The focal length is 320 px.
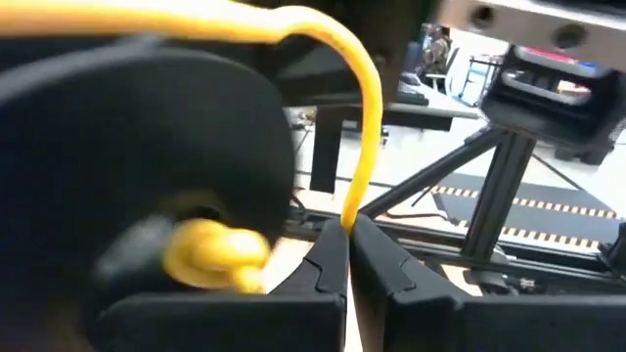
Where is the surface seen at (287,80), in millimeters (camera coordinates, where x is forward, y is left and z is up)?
(80, 7, 25)

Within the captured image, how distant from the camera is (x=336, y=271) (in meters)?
0.068

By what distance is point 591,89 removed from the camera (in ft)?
0.301

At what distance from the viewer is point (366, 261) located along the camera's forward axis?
7.5 cm

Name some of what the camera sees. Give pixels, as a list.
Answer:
- yellow cord (354, 207)

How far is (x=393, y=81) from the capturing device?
0.313 feet

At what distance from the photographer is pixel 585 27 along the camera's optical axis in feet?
0.241

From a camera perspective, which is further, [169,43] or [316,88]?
[316,88]

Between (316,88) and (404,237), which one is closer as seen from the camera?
(316,88)

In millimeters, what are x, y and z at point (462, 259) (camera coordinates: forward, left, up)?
(502, -233, -128)

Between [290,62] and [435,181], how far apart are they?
16.64 inches

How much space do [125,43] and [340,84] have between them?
56mm

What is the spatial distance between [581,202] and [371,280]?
10.430 ft

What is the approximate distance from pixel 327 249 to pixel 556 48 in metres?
0.076

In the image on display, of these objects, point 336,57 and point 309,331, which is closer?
point 309,331

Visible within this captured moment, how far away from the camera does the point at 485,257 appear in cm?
48.9

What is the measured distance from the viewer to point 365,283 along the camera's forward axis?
76 mm

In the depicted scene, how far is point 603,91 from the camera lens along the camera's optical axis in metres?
0.090
